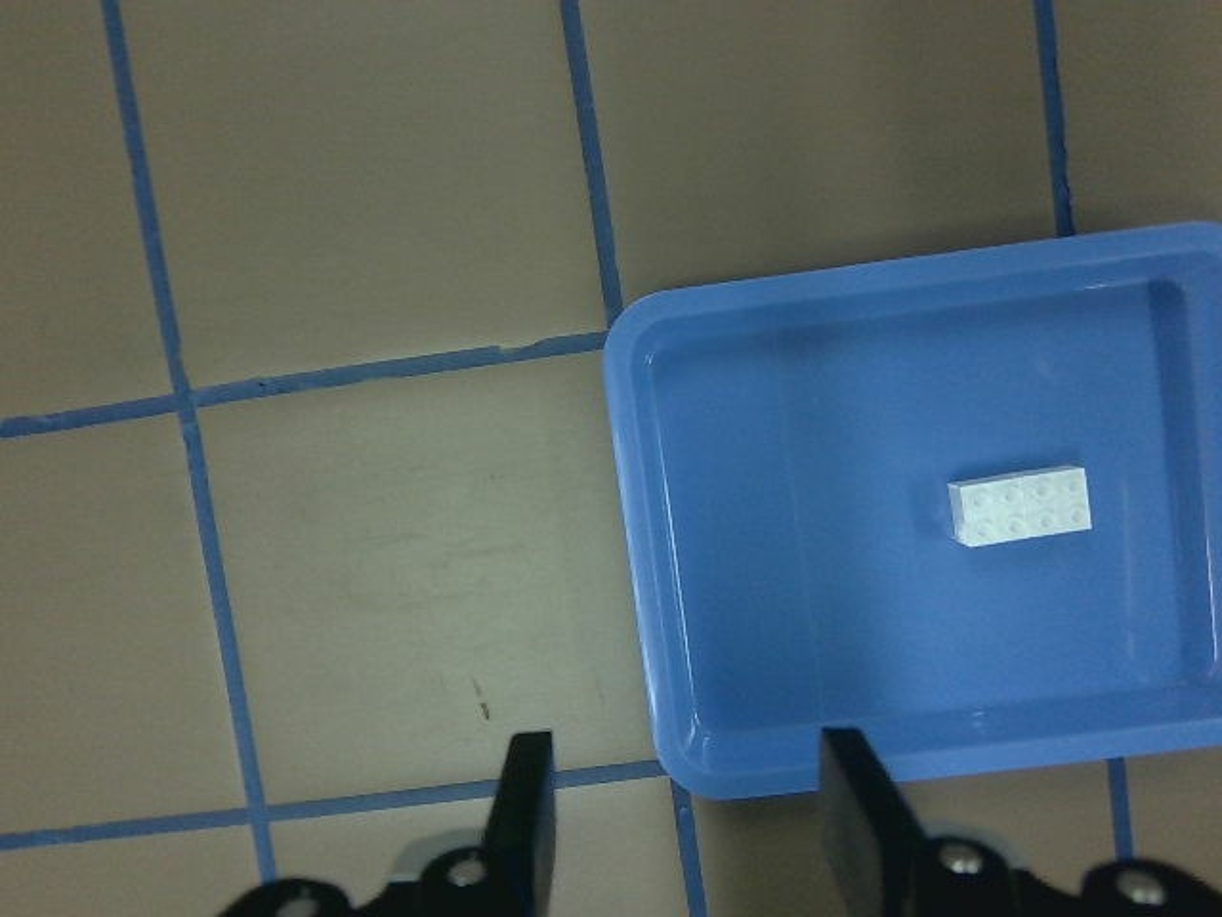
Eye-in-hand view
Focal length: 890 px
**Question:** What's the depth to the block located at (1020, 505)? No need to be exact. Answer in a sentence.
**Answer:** Seen from the camera, the block located at (1020, 505) lies at a depth of 45 centimetres.

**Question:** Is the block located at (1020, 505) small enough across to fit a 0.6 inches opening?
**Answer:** Nope

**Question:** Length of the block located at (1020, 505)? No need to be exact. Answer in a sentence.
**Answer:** Based on the photo, the length of the block located at (1020, 505) is estimated at 7 centimetres.

